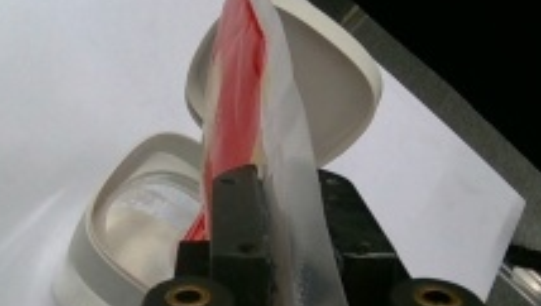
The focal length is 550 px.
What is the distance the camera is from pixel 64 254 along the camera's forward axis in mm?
297

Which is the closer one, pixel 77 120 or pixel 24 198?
pixel 24 198

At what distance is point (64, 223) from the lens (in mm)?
305

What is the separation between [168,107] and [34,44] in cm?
9.6

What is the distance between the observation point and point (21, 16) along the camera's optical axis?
1.177ft

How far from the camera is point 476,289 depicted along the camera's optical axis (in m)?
0.425

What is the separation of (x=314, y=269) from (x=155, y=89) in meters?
0.314

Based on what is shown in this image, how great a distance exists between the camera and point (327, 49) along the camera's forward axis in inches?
8.09

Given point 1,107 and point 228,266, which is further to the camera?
point 1,107

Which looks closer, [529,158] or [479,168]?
[479,168]

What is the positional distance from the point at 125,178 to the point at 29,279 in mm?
97

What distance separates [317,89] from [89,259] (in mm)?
112

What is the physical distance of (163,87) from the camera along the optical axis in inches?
15.11

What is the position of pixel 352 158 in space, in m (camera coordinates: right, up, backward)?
(0.062, -0.005, -0.429)

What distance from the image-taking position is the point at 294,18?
0.203m

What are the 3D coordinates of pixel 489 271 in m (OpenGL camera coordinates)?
(0.171, -0.094, -0.440)

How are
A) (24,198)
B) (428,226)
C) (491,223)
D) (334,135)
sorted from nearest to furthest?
(334,135), (24,198), (428,226), (491,223)

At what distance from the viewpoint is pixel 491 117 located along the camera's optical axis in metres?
1.335

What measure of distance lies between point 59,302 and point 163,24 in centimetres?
22.0

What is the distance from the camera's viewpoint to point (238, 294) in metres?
0.081

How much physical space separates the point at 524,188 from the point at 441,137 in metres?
1.150

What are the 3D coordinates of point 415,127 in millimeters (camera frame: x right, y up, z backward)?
(121, 20, -477)

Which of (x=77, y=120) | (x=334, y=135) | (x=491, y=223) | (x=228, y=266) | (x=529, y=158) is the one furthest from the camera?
(x=529, y=158)
